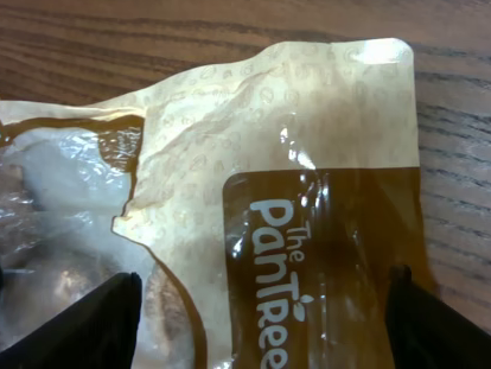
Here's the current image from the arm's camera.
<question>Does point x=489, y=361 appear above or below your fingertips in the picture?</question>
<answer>below</answer>
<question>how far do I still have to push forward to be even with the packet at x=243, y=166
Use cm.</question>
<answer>about 3.9 centimeters</answer>
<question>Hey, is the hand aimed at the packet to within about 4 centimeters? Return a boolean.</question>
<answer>true</answer>
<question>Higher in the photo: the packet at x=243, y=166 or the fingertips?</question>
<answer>the packet at x=243, y=166</answer>
